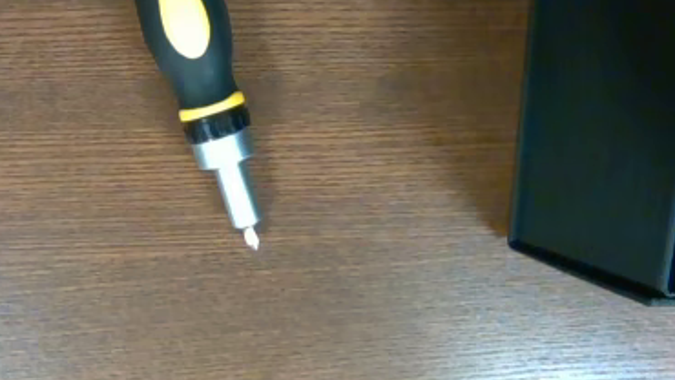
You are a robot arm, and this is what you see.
Distance of the spot at 407,37 relative to the spot at 517,190 in centimeters?
7.6 cm
The spot at 59,143 or the spot at 517,190, farther from camera?
The spot at 517,190
Depth-wise, the spot at 555,353 or the spot at 591,141: which comes first?
The spot at 591,141
